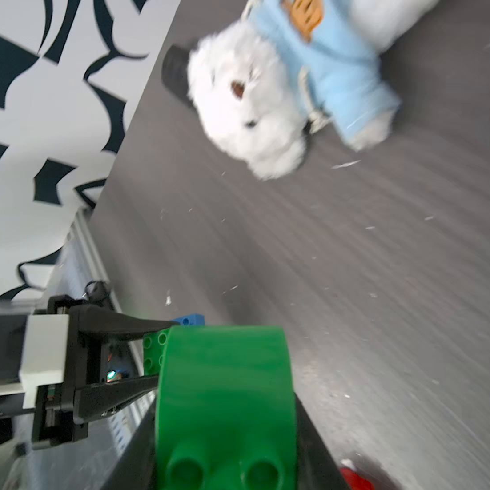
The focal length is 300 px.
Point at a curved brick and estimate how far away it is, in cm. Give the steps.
Position in the image: (227, 379)
Edges: (156, 412), (295, 412)
Size in the image = 295 - 156 = 139 px
True size ≈ 3.2 cm
Distance = focal length * true size / size in the image = 300 * 3.2 / 139 = 6.9 cm
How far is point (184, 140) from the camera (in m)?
0.465
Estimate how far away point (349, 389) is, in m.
0.254
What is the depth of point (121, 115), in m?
0.613
